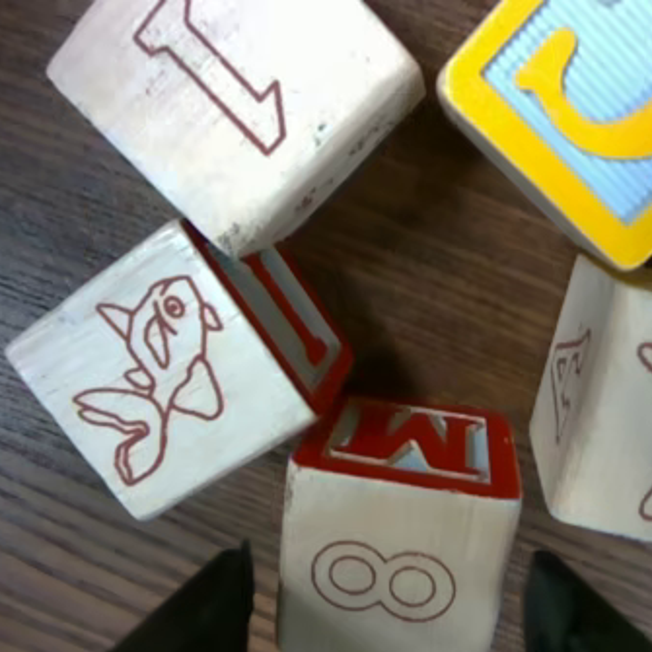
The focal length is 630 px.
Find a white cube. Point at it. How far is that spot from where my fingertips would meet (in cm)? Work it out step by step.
Where the fingertips would meet: at (387, 580), depth ≈ 9.5 cm
White cube: at (185, 362), depth ≈ 7.7 cm
Ahead = object depth - fingertip depth = 7.7 - 9.5 = -1.8 cm
Right of the fingertips ≈ -2.5 cm
Down from the fingertips ≈ -3.3 cm
Total distance = √(ahead² + right² + down²) = √((-1.8)² + (-2.5)² + (-3.3)²) = 4.5 cm
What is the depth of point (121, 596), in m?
0.126
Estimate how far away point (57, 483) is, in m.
0.120
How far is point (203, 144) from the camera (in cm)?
6.9
